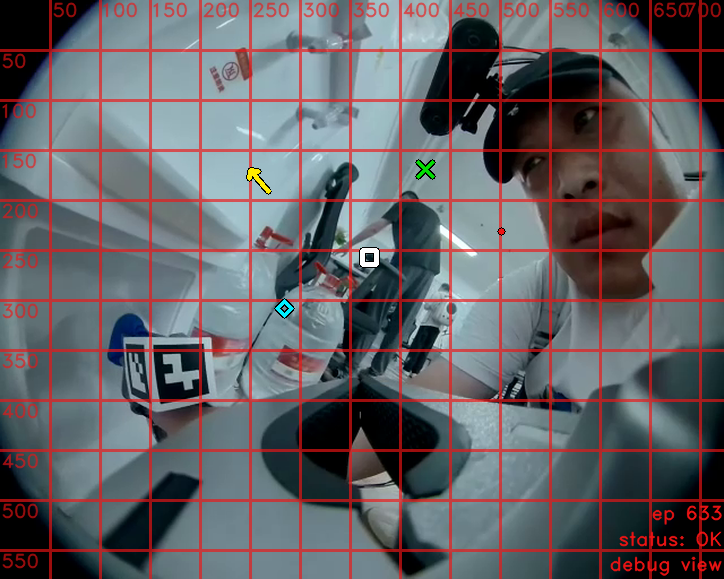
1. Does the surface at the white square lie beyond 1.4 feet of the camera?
Yes.
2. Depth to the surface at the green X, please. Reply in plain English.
Somewhere near 8.0 feet.
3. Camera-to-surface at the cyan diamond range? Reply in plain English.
Approximately 1.6 feet.
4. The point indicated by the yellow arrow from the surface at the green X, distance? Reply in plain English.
It's about 10.5 feet.
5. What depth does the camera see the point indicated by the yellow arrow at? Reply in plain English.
About 0.6 feet from the camera.
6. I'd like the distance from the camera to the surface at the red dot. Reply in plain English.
Close to 10.8 feet.
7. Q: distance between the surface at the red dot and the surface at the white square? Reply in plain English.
They're about 14.3 feet apart.
